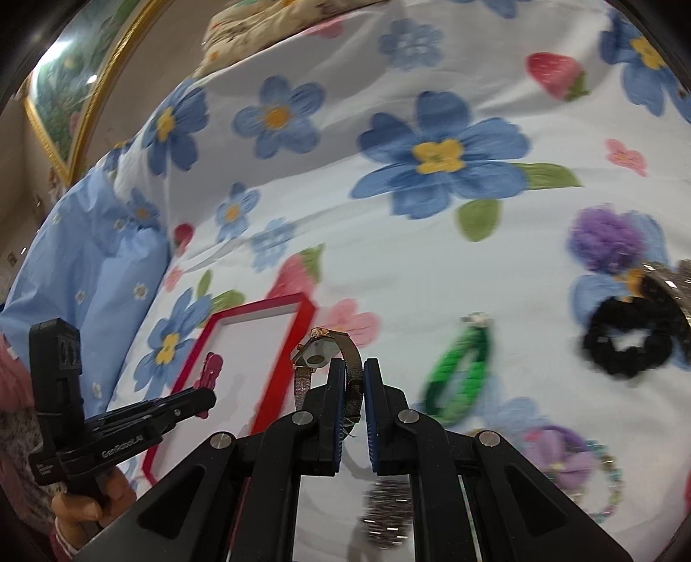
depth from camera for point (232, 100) Approximately 37.0 cm.
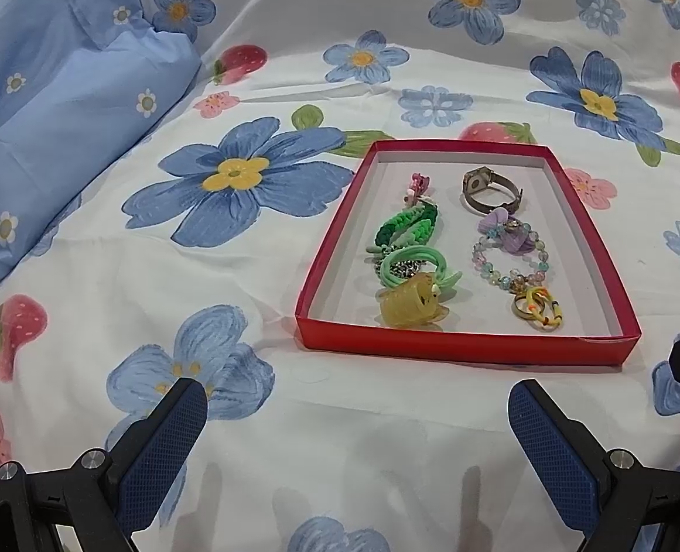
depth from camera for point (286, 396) Approximately 16.8 cm.
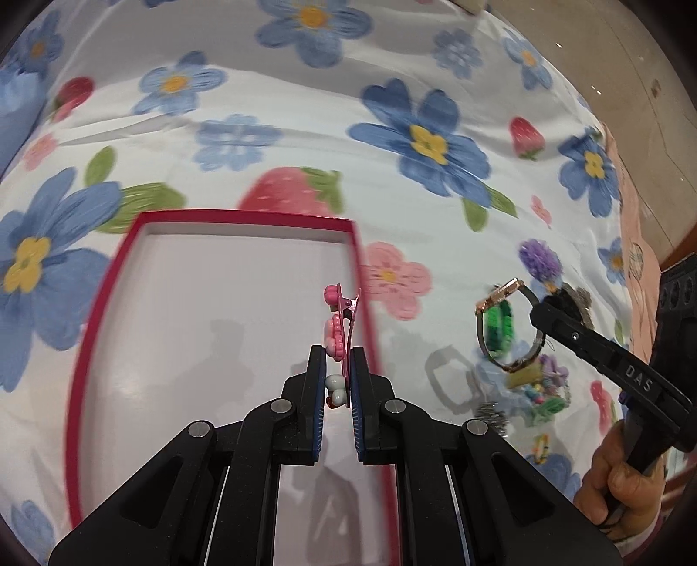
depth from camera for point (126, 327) Approximately 16.3 cm.
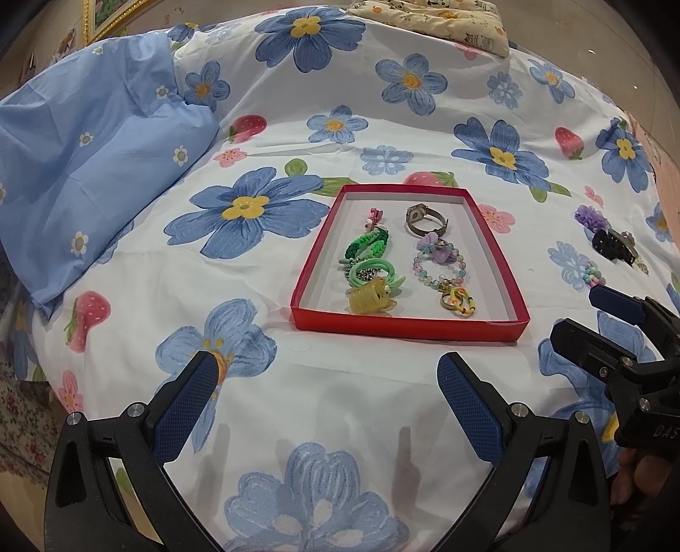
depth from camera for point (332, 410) Approximately 14.6 cm.
